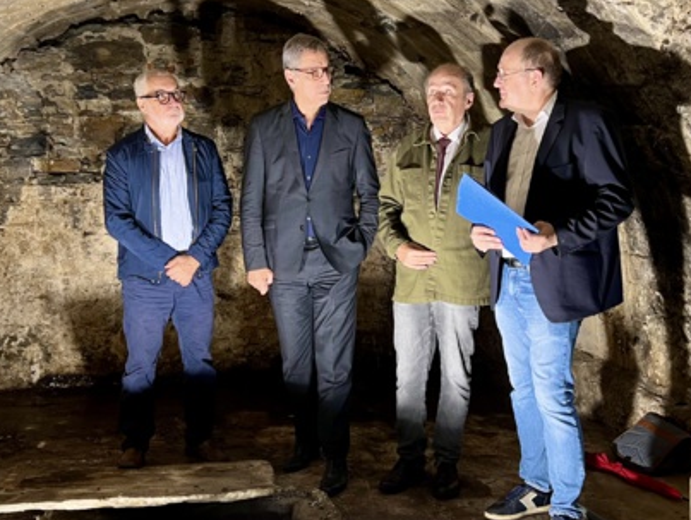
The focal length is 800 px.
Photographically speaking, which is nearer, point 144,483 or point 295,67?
point 144,483

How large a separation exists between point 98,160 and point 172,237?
185 cm

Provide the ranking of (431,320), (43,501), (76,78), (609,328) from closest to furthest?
1. (43,501)
2. (431,320)
3. (609,328)
4. (76,78)

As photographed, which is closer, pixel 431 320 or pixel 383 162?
pixel 431 320

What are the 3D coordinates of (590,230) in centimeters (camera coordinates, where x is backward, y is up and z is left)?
(-260, 10, -80)

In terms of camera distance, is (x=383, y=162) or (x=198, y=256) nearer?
(x=198, y=256)

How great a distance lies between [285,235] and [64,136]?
2.38m

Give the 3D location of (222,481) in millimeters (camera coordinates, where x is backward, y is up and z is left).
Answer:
(-2763, -759, 423)

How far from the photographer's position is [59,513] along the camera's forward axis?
8.79 feet

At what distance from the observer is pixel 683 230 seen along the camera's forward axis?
136 inches

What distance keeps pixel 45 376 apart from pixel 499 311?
3321 mm

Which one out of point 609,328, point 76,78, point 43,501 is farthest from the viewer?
point 76,78

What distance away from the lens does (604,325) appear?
4.15 meters

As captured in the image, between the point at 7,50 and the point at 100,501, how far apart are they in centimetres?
320

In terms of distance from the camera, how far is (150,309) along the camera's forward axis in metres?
3.51

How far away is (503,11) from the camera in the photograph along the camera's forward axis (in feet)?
12.0

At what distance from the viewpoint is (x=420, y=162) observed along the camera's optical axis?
3203mm

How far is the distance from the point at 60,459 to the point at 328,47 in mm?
3083

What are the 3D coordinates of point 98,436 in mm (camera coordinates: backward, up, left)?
(-4251, -930, 1299)

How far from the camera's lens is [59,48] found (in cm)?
498

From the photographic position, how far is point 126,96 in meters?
5.10

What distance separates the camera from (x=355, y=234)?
3.37 m

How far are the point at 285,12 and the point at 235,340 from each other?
2.18 meters
